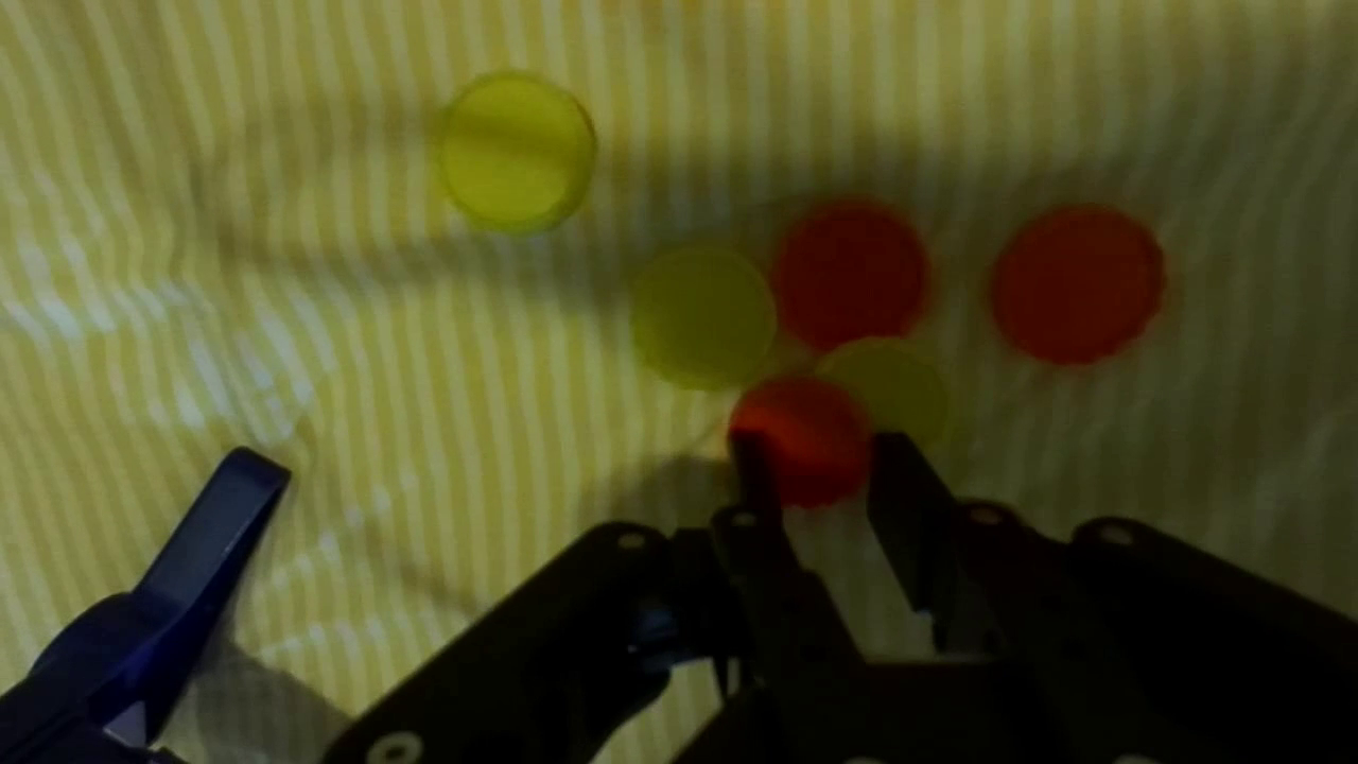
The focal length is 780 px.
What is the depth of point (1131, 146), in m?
0.149
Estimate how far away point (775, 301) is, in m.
0.166
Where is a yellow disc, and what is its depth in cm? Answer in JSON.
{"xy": [516, 141], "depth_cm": 15.6}
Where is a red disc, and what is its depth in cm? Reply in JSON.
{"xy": [851, 268], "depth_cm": 16.2}
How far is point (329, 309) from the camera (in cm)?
17.6
